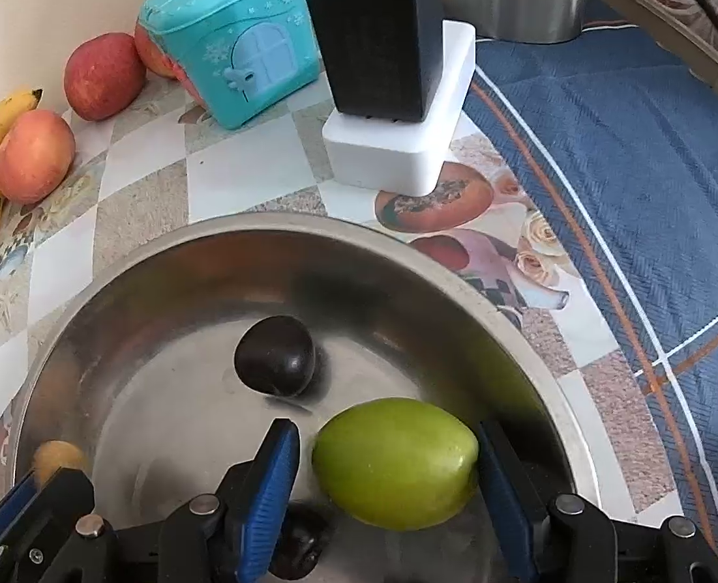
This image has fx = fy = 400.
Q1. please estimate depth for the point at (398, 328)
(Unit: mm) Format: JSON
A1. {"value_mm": 134}

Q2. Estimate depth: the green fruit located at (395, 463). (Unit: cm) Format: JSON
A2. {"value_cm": 8.7}

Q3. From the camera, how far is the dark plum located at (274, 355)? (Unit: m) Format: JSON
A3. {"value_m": 0.127}

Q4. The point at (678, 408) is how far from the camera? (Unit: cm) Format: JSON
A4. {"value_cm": 11.3}

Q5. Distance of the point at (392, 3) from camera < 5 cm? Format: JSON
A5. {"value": false}

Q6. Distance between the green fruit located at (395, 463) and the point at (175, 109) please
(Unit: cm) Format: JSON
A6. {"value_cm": 26.2}

